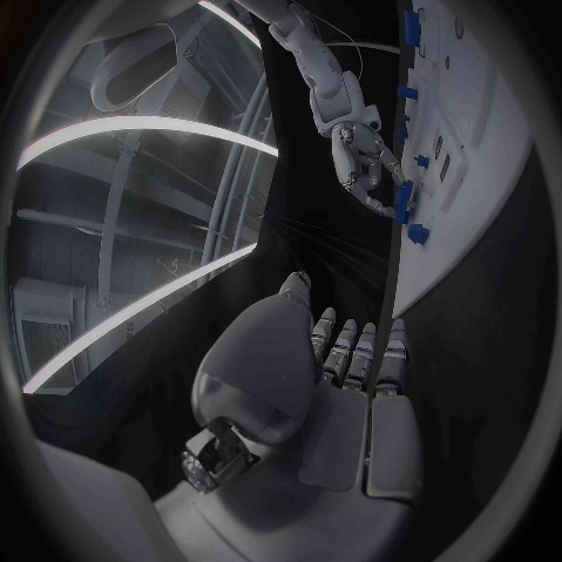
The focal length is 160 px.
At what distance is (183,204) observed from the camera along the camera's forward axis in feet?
6.444

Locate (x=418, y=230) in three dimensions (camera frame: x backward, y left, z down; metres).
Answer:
(-0.122, -0.136, -0.040)

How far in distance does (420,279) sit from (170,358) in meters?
0.847

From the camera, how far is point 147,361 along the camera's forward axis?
1.788ft

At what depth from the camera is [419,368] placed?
0.093 metres

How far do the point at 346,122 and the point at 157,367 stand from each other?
34.48 inches

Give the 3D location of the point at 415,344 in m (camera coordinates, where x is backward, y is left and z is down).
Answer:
(-0.112, -0.124, 0.047)

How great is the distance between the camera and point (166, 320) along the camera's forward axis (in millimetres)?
786

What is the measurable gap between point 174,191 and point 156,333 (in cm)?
180.1

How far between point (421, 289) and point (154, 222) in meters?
2.596

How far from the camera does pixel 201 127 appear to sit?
1267 millimetres

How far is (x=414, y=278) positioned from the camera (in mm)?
140

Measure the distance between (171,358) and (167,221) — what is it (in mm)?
2026

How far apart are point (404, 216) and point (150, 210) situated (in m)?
2.539

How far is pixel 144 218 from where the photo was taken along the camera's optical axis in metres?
1.638

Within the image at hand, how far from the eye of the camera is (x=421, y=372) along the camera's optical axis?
0.287ft

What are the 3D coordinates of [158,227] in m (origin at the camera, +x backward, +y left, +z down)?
(-1.855, 1.729, -0.612)

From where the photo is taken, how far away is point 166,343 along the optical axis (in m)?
0.660
